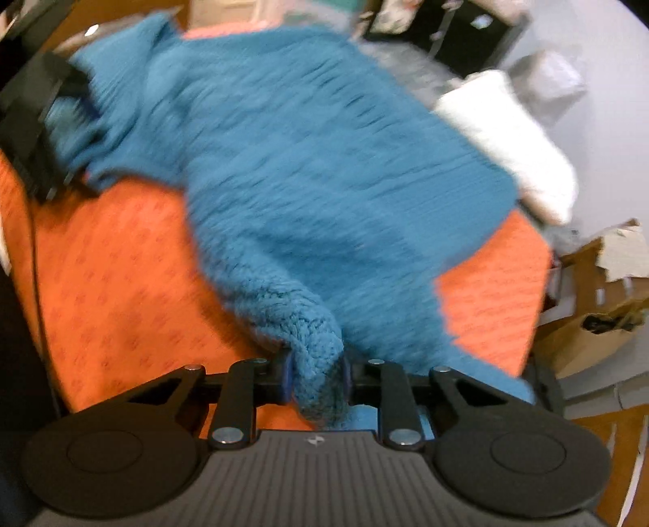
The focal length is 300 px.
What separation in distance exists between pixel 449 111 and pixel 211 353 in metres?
0.50

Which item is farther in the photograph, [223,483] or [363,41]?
[363,41]

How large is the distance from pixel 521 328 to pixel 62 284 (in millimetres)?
491

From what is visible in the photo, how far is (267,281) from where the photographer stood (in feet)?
0.49

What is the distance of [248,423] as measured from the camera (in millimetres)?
61

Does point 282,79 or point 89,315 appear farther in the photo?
point 282,79

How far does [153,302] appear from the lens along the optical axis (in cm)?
20.4

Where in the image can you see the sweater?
(308, 161)

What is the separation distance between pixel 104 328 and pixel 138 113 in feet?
0.79

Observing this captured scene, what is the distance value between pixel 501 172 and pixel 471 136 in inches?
3.13

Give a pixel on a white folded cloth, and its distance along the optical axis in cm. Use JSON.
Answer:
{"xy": [515, 142], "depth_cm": 40.4}

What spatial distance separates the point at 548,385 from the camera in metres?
0.52

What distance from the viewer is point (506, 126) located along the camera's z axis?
414 millimetres

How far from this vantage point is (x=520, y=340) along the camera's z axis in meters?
0.31

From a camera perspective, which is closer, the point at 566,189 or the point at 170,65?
the point at 170,65

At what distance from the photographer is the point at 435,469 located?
46 mm

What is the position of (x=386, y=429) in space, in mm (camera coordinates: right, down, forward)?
(14, 33, 58)

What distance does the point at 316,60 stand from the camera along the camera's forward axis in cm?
42.0

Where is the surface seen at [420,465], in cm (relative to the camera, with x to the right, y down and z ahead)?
(1.9, 3.6, 4.7)
